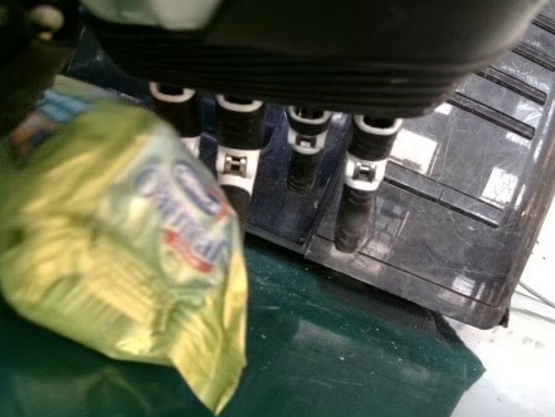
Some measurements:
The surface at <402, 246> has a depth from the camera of 20 cm.
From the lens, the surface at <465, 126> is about 19 cm away.
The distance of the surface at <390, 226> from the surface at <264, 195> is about 7 cm.
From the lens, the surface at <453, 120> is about 19 cm away.
